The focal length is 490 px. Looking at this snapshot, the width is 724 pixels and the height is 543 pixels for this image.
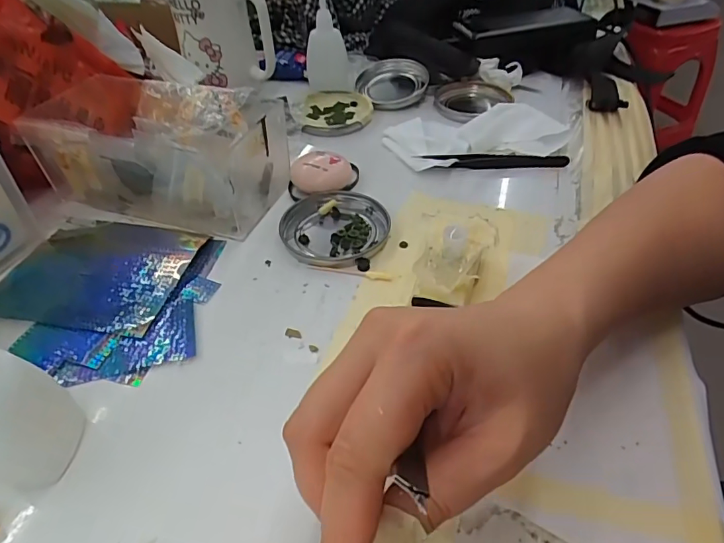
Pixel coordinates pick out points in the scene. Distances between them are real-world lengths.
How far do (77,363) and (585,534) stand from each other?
0.905 ft

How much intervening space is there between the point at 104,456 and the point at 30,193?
26.2cm

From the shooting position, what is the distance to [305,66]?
21.40 inches

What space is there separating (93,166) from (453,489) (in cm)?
33.9

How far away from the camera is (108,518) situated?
220mm

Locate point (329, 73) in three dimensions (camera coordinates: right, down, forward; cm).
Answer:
(-3.6, -22.0, 54.1)

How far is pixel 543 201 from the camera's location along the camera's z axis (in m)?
0.392

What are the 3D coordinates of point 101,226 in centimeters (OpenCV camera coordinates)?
(-20.2, -3.5, 37.7)

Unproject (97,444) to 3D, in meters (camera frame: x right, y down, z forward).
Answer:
(-0.134, 0.087, 0.247)

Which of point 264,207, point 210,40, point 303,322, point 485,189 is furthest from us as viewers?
point 210,40

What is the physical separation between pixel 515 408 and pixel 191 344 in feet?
0.647

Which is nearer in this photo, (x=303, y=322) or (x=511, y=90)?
(x=303, y=322)

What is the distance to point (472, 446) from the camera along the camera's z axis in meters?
0.156

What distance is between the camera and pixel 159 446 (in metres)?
0.245

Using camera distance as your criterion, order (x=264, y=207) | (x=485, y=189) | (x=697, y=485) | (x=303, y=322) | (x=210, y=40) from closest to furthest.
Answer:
(x=697, y=485), (x=303, y=322), (x=264, y=207), (x=485, y=189), (x=210, y=40)

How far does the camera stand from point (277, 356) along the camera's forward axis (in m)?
0.280

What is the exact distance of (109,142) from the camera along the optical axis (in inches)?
13.40

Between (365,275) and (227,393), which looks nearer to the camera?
(227,393)

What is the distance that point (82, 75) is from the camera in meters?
0.393

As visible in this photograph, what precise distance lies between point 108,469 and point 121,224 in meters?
0.204

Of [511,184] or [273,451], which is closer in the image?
[273,451]

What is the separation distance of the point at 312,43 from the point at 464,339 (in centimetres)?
44.7

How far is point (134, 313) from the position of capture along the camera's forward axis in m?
0.305
